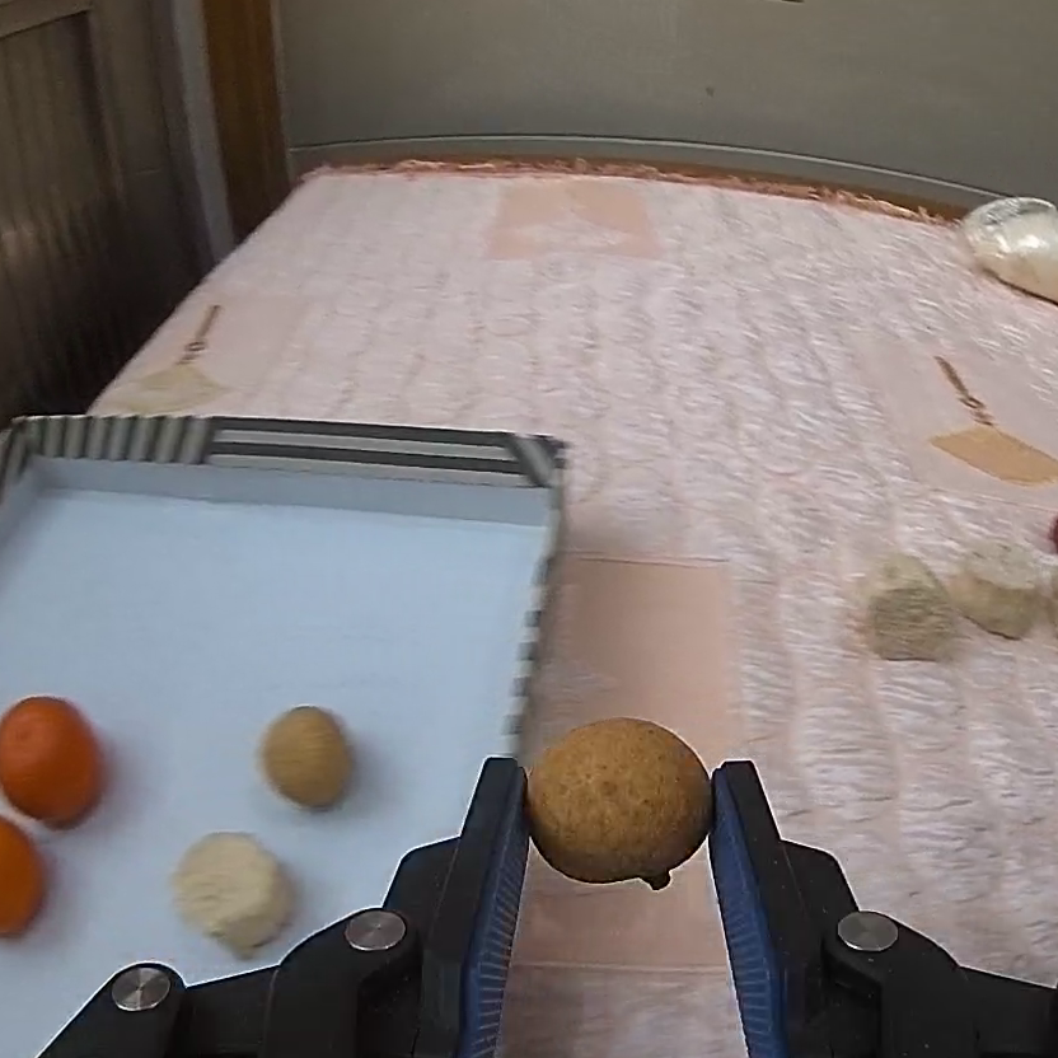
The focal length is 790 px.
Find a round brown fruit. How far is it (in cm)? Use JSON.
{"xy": [619, 820], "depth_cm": 10.7}
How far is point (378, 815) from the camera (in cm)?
18.8
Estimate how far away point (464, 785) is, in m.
0.20
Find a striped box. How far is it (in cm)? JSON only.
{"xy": [543, 560], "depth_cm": 20.3}
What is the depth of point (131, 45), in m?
0.41
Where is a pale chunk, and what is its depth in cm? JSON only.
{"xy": [232, 893], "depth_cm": 15.3}
